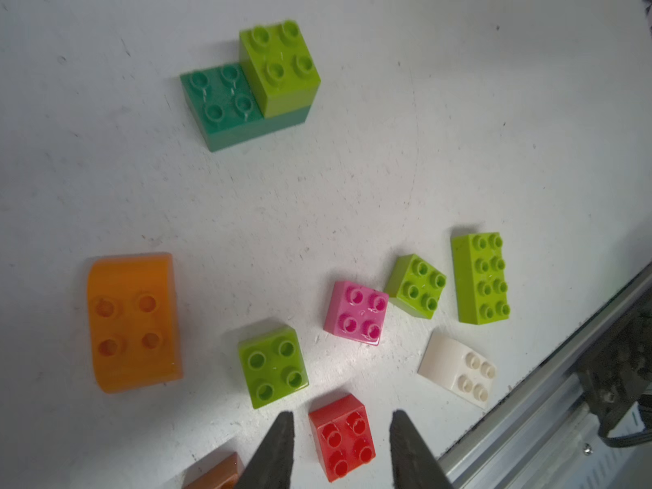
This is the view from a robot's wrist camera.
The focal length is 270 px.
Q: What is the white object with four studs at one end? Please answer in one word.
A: Brick
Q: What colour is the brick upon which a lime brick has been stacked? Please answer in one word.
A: Teal
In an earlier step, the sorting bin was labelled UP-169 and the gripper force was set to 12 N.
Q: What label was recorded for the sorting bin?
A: UP-169
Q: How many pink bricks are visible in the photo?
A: One
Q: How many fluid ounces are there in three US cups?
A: 24 fluid ounces
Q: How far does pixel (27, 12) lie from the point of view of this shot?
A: Depth: 149 mm.
